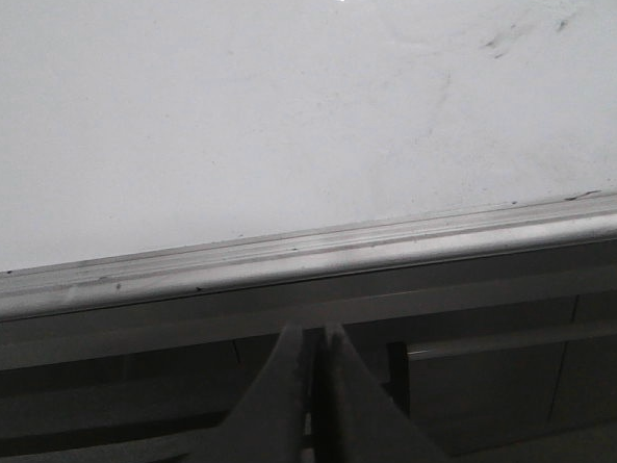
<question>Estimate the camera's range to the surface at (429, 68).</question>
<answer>22.2cm.</answer>
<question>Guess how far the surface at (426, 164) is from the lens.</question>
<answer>22.1cm.</answer>
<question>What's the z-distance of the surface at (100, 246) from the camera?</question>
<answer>22.3cm.</answer>
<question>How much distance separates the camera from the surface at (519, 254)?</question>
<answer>21.9cm.</answer>
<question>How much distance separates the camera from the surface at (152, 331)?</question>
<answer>23.6cm.</answer>
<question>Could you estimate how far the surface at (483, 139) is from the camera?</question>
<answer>22.1cm.</answer>
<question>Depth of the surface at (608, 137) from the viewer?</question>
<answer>21.9cm.</answer>
